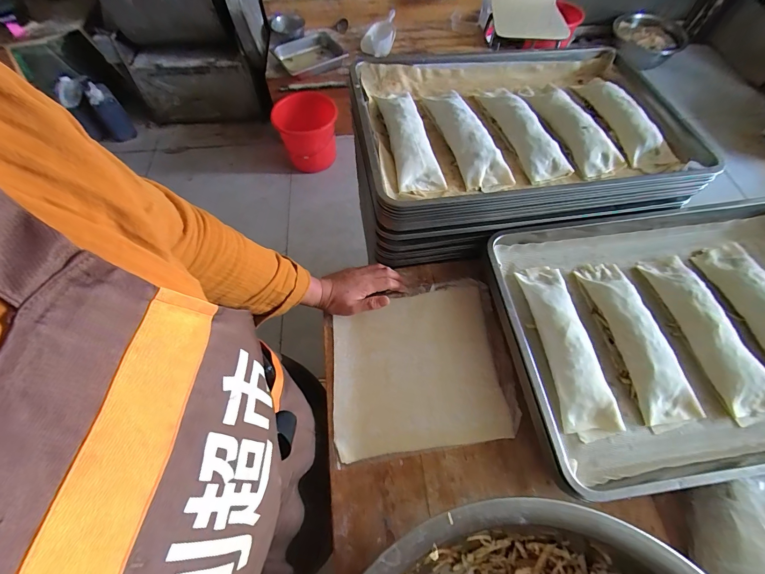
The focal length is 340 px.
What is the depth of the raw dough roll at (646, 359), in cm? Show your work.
Edges: (595, 265), (676, 427)
Actual size ≈ 27.8 cm
Size in the image = √((676 - 595)² + (427 - 265)²) = 181 px
Depth = focal length × actual size / size in the image = 340 × 27.8 / 181 = 52.2 cm
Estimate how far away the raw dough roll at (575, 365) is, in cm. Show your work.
Edges: (540, 267), (597, 439)
Actual size ≈ 27.4 cm
Size in the image = √((597 - 540)² + (439 - 267)²) = 181 px
Depth = focal length × actual size / size in the image = 340 × 27.4 / 181 = 51.5 cm
